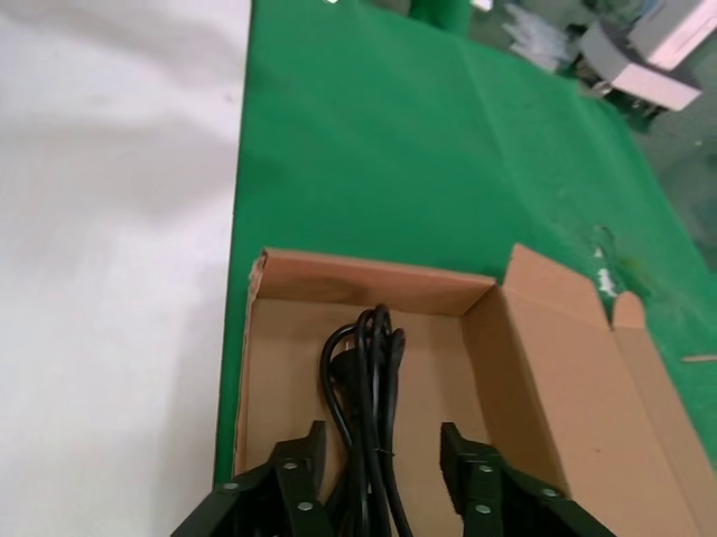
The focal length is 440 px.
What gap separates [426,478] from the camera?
283mm

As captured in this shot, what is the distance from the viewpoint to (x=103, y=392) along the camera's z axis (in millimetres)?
235

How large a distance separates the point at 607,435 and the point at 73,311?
1.188 ft

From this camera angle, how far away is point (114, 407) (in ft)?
0.766

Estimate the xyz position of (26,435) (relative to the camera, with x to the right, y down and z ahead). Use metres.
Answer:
(-0.163, 0.080, 0.212)

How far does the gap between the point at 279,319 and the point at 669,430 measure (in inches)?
13.71

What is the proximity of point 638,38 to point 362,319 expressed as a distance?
2809mm

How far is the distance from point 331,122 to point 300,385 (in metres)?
0.269

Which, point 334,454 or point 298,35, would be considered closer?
point 334,454

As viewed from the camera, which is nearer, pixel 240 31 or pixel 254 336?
pixel 254 336

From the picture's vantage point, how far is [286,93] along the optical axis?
17.09 inches

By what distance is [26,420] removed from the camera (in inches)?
8.47

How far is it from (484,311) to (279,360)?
159mm

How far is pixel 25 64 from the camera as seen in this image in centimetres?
33.1

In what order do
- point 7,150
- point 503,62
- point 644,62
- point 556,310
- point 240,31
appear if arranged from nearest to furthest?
point 7,150, point 556,310, point 240,31, point 503,62, point 644,62

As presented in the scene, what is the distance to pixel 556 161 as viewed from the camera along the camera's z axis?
55.1 centimetres

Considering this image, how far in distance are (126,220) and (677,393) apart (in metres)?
0.494

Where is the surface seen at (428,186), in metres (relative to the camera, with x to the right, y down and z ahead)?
(0.067, -0.085, 0.437)

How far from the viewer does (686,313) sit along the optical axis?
480 millimetres

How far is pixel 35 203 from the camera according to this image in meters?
0.276

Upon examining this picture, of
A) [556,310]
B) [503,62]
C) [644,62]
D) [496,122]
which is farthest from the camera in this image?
[644,62]

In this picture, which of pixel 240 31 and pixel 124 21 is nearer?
pixel 124 21

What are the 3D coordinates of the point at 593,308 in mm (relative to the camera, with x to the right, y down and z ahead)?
(214, 34, 402)
